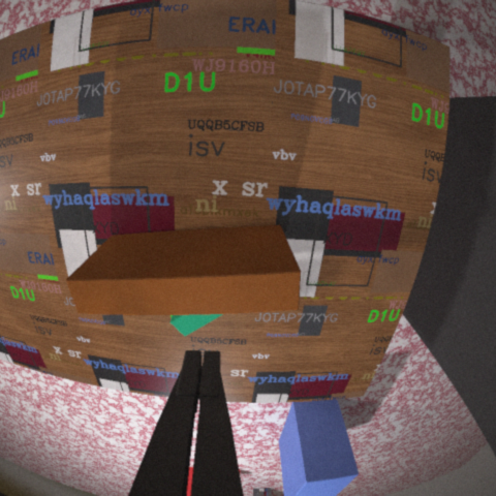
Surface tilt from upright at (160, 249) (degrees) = 0
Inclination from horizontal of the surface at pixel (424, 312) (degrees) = 90
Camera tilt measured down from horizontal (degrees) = 67
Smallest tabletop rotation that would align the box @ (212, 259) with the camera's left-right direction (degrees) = 2
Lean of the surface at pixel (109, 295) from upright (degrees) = 90
